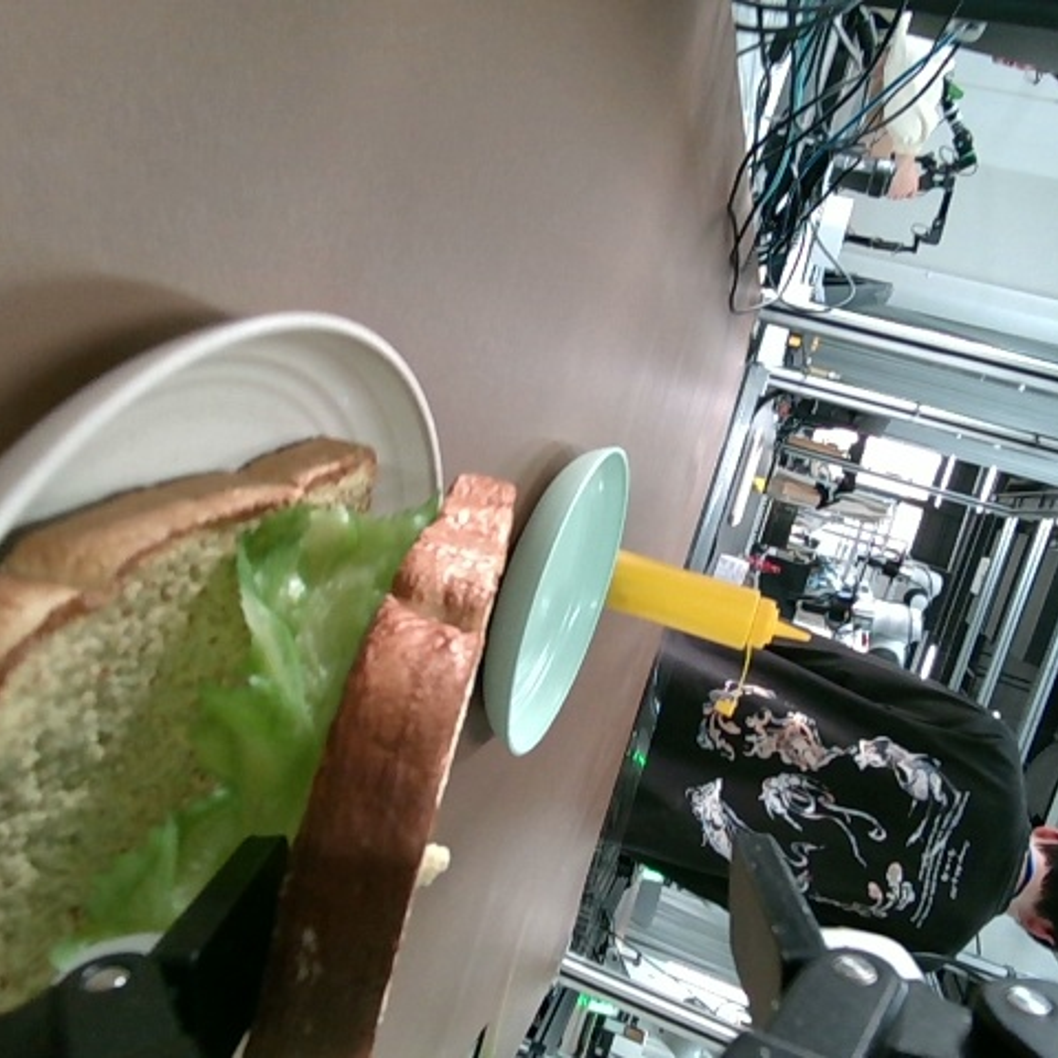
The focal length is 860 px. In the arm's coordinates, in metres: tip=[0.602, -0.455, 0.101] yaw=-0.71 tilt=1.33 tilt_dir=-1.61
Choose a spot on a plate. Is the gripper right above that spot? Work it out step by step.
Plate: at (543, 644)
Going straight down, the gripper lands at: (268, 762)
Error right in the image ≈ 0.211 m
Error up in the image ≈ -0.339 m (measured in the arm's xy plane; from this camera angle, the point appears above the landing spot)
Image right, in the arm's axes = (cos(yaw), sin(yaw)) = (cos(-0.71), sin(-0.71)) = (0.758, -0.652)
Image up, in the arm's axes = (-sin(yaw), cos(yaw)) = (0.652, 0.758)
Move = error right × image right + error up × image up = 0.211 × (0.758, -0.652) + (-0.339) × (0.652, 0.758) = (-0.061, -0.395) m
Target = tip + move = (0.602, -0.455) + (-0.061, -0.395) = (0.541, -0.850) m
Length of the move = √((-0.061)² + (-0.395)²) = 0.400 m
Lined up (within 0.02 m)? 0.400 ≥ 0.02, so no
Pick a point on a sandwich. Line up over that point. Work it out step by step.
Sandwich: at (131, 693)
Going straight down, the gripper lands at: (268, 762)
Error right in the image ≈ -0.002 m
Error up in the image ≈ 0.016 m
Image right, in the arm's axes = (cos(yaw), sin(yaw)) = (cos(-0.71), sin(-0.71)) = (0.758, -0.652)
Image up, in the arm's axes = (-sin(yaw), cos(yaw)) = (0.652, 0.758)
Move = error right × image right + error up × image up = -0.002 × (0.758, -0.652) + 0.016 × (0.652, 0.758) = (0.009, 0.013) m
Target = tip + move = (0.602, -0.455) + (0.009, 0.013) = (0.611, -0.442) m
Length of the move = √(0.009² + 0.013²) = 0.016 m
Lined up already (within 0.02 m)? 0.016 < 0.02, so yes
